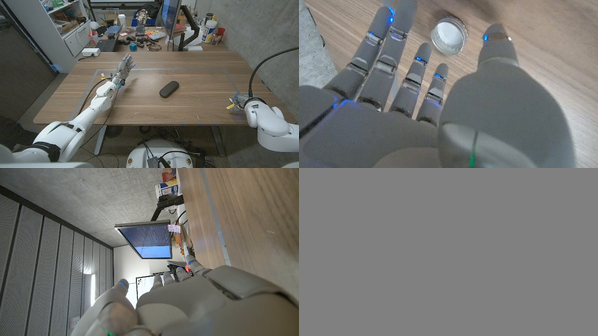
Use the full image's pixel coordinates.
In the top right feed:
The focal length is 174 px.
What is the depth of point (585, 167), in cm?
20.7
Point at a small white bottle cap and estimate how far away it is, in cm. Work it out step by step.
Location: (449, 36)
Endpoints: (435, 26), (464, 45)
Apparent size = √((464 - 435)² + (45 - 26)²) = 35 px
Actual size ≈ 3.5 cm
Distance = focal length · actual size / apparent size = 174 · 3.5 / 35 = 17.4 cm
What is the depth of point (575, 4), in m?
0.118
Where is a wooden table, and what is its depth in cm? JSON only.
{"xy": [590, 42], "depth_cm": 12.6}
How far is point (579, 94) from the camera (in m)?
0.155
